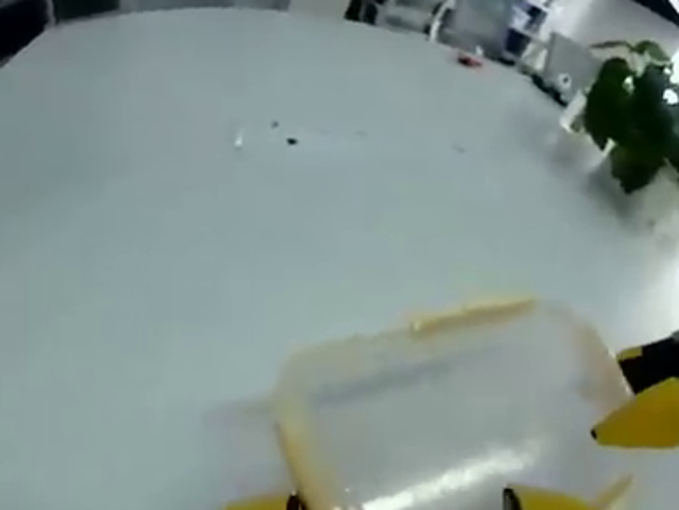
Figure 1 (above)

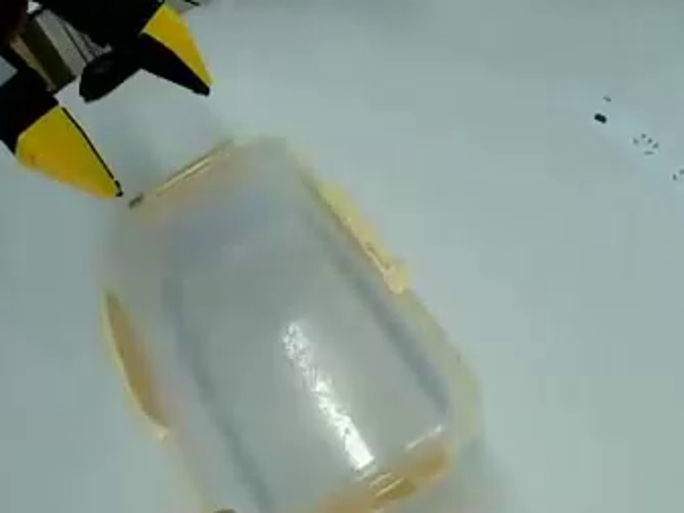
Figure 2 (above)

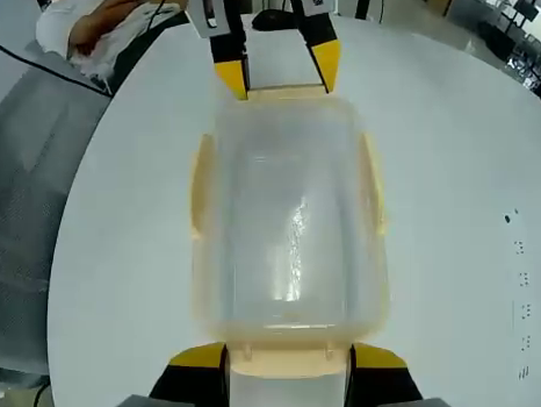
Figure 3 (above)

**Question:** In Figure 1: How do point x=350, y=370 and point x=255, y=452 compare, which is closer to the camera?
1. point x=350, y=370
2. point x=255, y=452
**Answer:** 2. point x=255, y=452

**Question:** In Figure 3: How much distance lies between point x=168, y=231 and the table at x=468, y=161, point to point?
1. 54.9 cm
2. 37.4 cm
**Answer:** 2. 37.4 cm

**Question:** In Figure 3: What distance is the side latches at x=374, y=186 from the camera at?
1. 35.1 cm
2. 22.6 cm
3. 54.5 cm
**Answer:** 2. 22.6 cm

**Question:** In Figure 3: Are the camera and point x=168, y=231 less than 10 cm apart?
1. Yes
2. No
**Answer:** 2. No

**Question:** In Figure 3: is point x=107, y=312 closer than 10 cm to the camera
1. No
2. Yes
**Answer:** 1. No

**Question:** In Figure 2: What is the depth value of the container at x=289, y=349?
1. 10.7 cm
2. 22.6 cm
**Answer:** 2. 22.6 cm

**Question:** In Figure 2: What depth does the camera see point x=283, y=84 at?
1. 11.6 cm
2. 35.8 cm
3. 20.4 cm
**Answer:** 2. 35.8 cm

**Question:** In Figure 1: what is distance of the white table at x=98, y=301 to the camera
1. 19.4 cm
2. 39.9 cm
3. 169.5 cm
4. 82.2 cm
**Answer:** 1. 19.4 cm

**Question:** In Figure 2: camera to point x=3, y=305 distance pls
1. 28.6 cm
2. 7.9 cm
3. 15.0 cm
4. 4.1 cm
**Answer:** 1. 28.6 cm

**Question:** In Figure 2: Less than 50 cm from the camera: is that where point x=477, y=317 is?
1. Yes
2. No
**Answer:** 1. Yes

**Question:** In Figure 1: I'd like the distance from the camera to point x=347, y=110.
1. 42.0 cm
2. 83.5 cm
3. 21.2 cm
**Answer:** 1. 42.0 cm

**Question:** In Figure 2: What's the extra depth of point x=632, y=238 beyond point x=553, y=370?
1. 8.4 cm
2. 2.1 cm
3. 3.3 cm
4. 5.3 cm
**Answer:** 3. 3.3 cm

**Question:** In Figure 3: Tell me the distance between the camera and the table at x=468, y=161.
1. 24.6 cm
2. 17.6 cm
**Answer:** 1. 24.6 cm

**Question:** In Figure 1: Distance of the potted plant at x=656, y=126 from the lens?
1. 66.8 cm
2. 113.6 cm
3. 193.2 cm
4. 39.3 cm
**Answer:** 4. 39.3 cm

